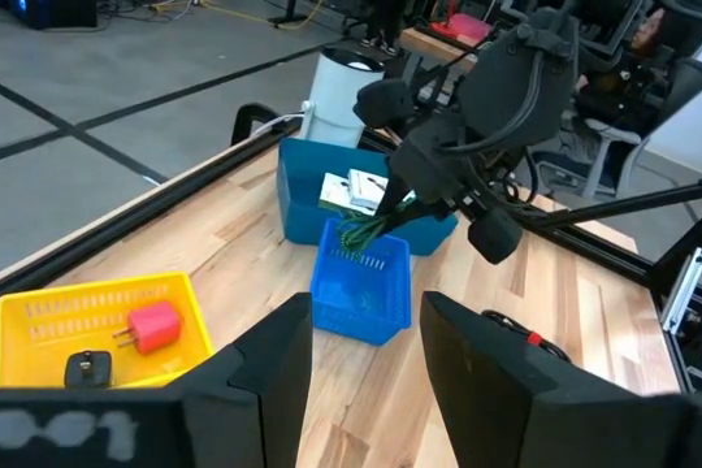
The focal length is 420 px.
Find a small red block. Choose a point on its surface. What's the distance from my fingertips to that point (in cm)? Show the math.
Where the fingertips would meet: at (372, 311), depth: about 11.0 cm
Small red block: at (154, 324), depth: about 38.6 cm
Forward = object depth - fingertip depth = 38.6 - 11.0 = 27.6 cm
Right of the fingertips: about -17.5 cm
Down from the fingertips: about 6.0 cm
Total distance = sqrt(forward^2 + right^2 + down^2) = sqrt(27.6^2 + (-17.5)^2 + 6.0^2) = 33.2 cm
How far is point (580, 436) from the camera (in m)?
0.049
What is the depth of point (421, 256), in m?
0.647
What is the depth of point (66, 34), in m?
2.899
